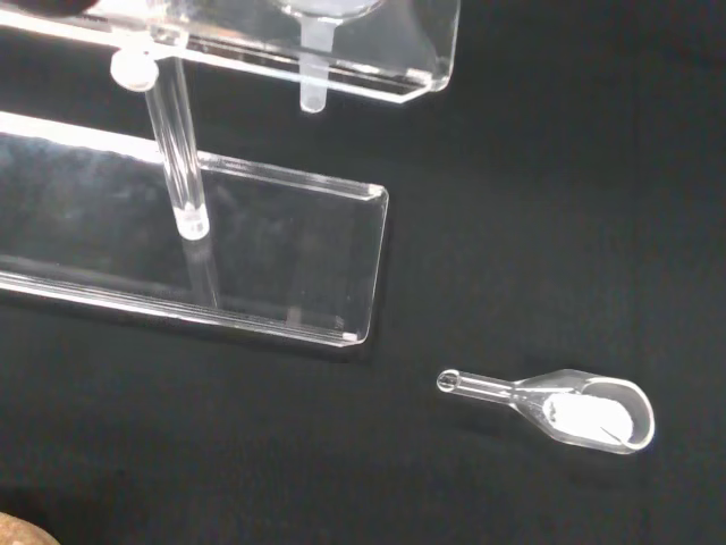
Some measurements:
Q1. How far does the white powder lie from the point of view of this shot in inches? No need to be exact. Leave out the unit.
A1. 13

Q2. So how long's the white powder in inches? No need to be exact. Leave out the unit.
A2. 2

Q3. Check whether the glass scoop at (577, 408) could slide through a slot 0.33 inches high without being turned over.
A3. nope

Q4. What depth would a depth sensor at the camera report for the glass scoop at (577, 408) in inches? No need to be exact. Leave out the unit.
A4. 13

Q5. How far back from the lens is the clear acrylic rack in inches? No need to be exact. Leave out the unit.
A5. 14

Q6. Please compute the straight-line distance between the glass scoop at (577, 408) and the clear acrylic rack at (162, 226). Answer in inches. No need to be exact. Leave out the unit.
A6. 9

